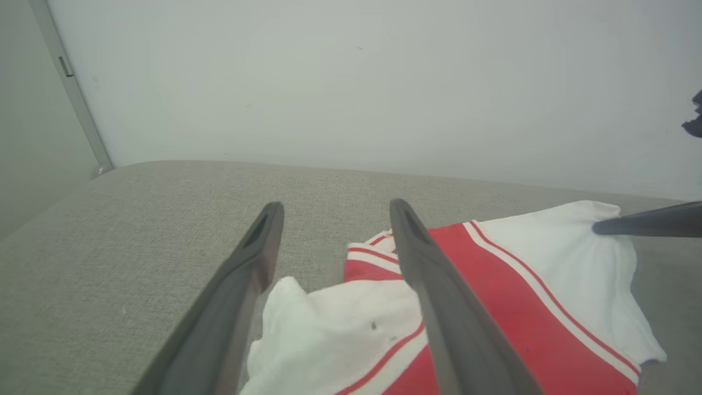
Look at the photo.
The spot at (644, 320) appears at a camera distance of 0.200 m.
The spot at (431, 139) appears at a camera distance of 0.554 m.
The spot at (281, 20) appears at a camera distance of 0.452 m.
